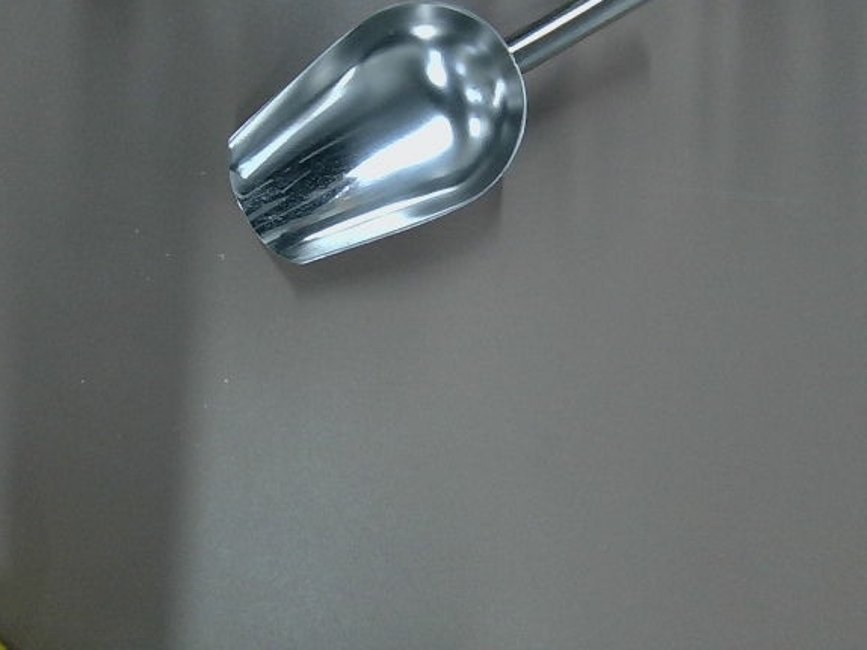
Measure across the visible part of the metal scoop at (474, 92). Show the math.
Physical size: about 8.4 cm
Opposite edges: (412, 3), (516, 152)
Apparent size = sqrt((516 - 412)^2 + (152 - 3)^2) = 182 px
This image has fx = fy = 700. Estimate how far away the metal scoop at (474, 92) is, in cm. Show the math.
Distance from the camera = focal length * physical size / apparent size = 700 * 8.4 / 182 = 32.3 cm
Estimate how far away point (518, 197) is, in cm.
36.7
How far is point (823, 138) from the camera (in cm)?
38.1
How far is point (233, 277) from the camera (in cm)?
35.5
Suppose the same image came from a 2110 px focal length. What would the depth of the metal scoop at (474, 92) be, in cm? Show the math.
Distance from the camera = focal length * physical size / apparent size = 2110 * 8.4 / 182 = 97.4 cm
